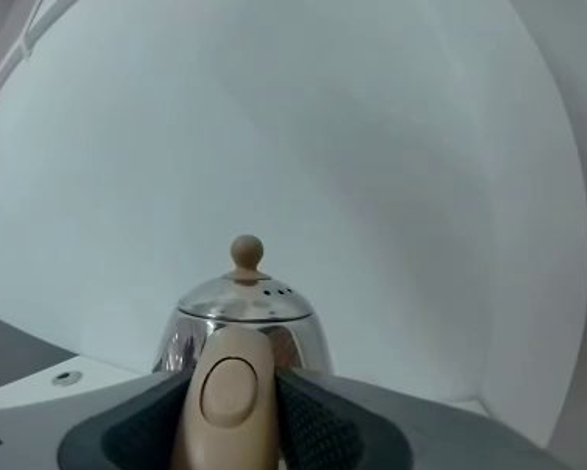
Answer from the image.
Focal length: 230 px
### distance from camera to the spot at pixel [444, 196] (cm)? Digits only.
29

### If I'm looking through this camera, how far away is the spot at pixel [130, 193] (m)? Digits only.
0.36

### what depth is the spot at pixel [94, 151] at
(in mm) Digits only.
385

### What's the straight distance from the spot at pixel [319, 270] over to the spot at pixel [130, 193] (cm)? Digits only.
37

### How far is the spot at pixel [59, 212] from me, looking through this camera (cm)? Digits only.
39

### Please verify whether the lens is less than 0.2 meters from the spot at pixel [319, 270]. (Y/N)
N

